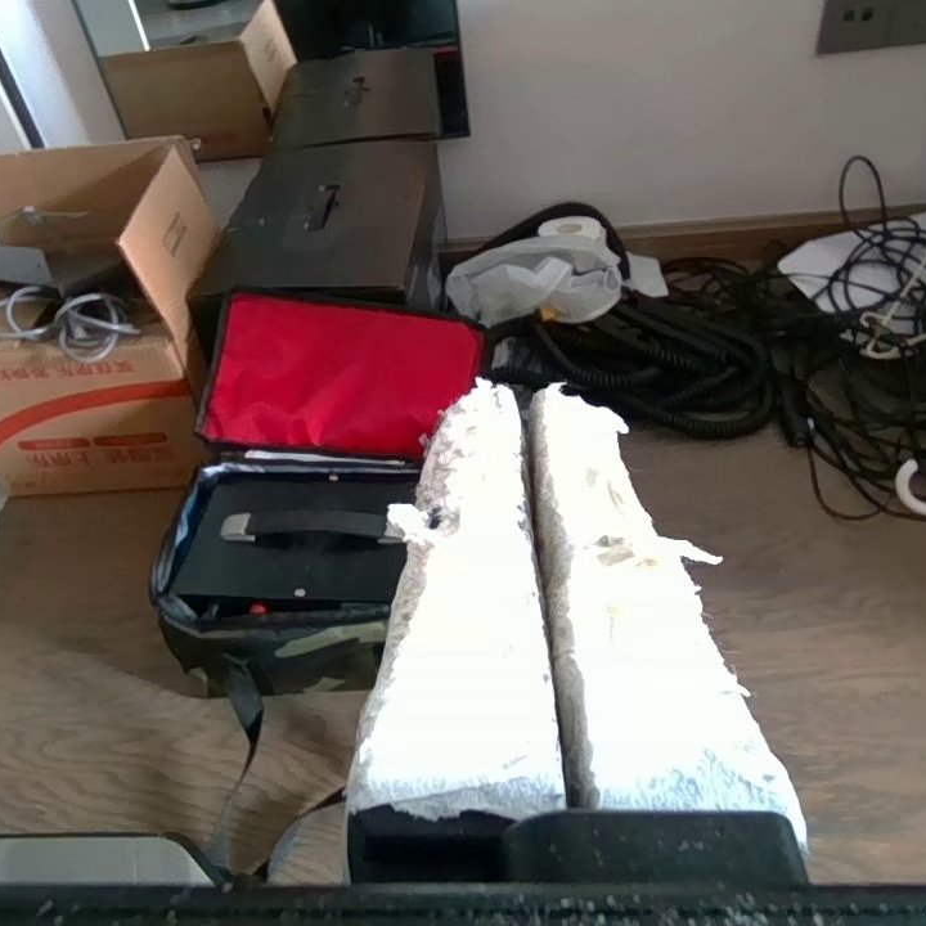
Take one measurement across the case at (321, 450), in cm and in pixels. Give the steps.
Physical size: about 41.6 cm
Edge pixels: (258, 689), (361, 304)
Size in pixels = sqrt((361 - 258)^2 + (689 - 304)^2) = 399 px
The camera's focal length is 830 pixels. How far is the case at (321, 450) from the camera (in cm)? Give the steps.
Distance = focal length * physical size / size in pixels = 830 * 41.6 / 399 = 86.5 cm
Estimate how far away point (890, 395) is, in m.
1.046
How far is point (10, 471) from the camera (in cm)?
106.0
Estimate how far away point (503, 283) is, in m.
1.113
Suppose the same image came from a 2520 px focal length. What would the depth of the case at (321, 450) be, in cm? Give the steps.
Distance = focal length * physical size / size in pixels = 2520 * 41.6 / 399 = 262.7 cm
